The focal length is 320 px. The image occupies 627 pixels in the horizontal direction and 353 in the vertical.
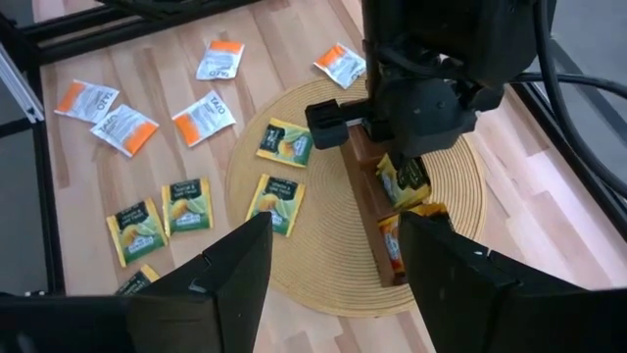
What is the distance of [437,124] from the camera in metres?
0.245

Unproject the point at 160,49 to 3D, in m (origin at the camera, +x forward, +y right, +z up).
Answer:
(0.548, -0.262, 0.215)

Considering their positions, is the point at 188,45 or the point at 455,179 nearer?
the point at 455,179

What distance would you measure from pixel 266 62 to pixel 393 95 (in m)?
0.336

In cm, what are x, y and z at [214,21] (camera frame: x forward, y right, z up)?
(57.0, -17.6, 27.5)

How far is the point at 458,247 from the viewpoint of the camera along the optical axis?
0.079 m

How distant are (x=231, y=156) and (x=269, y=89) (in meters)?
0.129

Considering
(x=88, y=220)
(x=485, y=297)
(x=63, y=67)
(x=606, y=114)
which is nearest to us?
(x=485, y=297)

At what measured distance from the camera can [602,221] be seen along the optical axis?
441 millimetres

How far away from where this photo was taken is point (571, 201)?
45.2cm

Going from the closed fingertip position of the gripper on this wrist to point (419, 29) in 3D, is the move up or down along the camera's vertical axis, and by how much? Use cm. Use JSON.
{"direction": "up", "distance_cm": 11.9}

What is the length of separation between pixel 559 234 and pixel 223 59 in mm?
572

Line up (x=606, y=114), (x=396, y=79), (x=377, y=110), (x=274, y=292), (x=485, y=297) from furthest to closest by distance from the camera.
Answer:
(x=606, y=114)
(x=274, y=292)
(x=377, y=110)
(x=396, y=79)
(x=485, y=297)

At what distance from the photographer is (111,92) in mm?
514

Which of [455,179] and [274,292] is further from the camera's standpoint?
[455,179]

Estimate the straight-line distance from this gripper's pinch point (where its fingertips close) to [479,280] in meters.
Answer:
0.049

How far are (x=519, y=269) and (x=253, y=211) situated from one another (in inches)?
15.57

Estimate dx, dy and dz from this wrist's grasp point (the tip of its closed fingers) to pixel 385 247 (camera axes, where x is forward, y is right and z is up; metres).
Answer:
(0.282, 0.080, -0.072)

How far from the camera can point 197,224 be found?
436mm

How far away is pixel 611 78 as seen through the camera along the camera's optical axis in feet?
5.020

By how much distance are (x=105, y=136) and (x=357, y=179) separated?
385 mm

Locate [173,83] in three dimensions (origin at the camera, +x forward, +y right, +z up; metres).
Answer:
(0.522, -0.227, 0.148)

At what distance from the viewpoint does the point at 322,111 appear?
30.8 centimetres

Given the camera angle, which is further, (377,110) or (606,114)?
(606,114)

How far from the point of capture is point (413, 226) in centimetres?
10.1

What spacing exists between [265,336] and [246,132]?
28.4 cm

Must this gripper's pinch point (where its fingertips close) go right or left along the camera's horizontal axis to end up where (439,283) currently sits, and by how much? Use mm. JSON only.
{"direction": "right", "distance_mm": 24}
